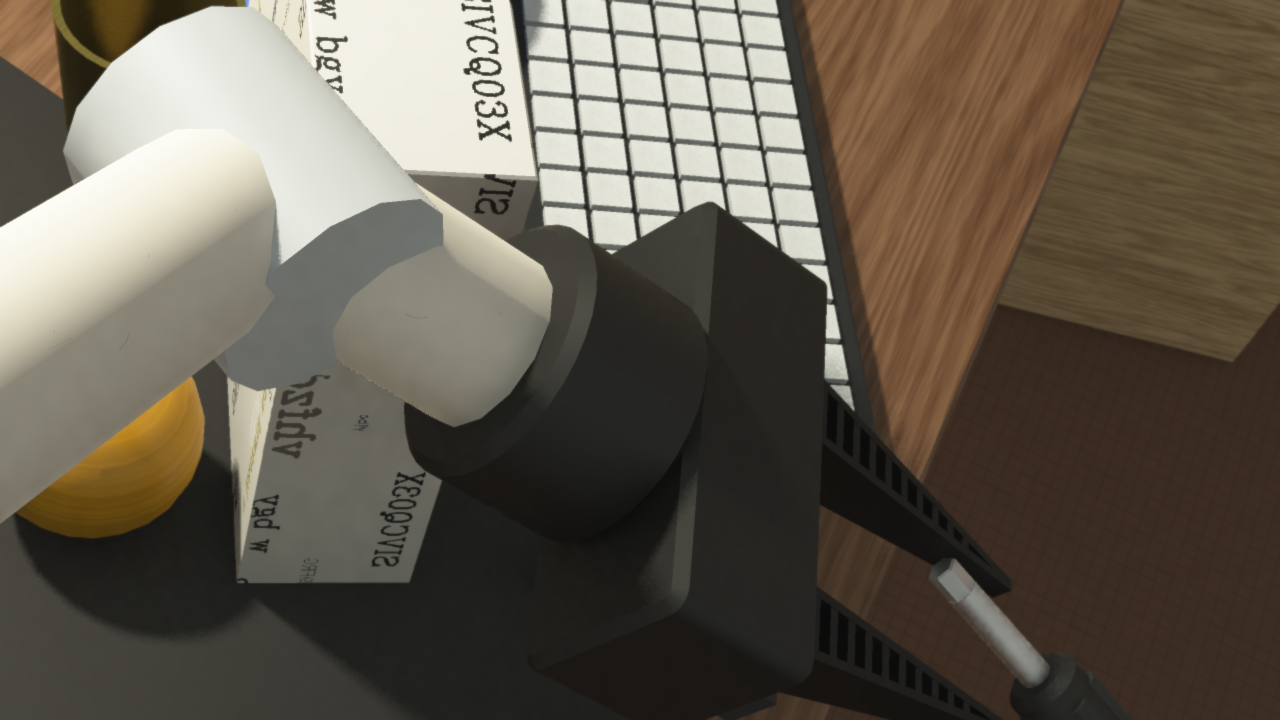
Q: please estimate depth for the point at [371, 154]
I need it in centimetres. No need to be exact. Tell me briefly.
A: I'd say 48 centimeters.
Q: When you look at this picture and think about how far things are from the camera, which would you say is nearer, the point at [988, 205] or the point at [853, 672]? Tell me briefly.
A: The closer one is the point at [853, 672].
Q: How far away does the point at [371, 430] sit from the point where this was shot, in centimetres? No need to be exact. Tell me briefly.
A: 68 centimeters, roughly.
